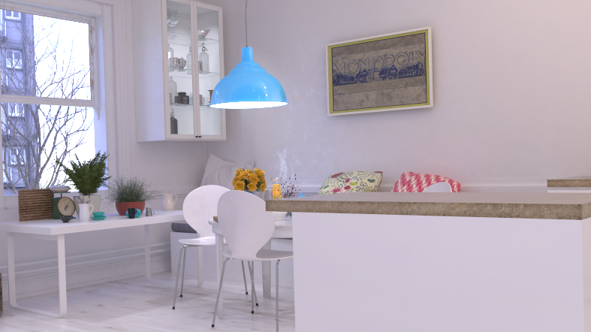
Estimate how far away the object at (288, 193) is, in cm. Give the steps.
Edge pixels: (281, 179), (288, 216)
True size ≈ 25.8 cm
Size in the image = sqrt((288 - 281)^2 + (216 - 179)^2) = 38 px
Focal length ≈ 670 px
Depth = focal length * true size / size in the image = 670 * 25.8 / 38 = 454.9 cm
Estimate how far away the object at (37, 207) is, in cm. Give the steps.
Edge pixels: (18, 205), (52, 205)
True size ≈ 26.4 cm
Size in the image = 52 - 18 = 34 px
Depth = focal length * true size / size in the image = 670 * 26.4 / 34 = 520.2 cm
